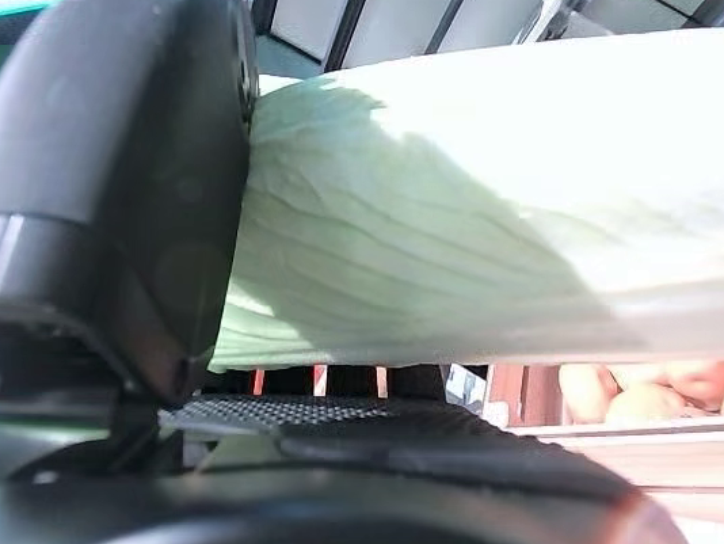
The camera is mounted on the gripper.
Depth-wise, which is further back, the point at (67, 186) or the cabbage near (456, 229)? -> the cabbage near (456, 229)
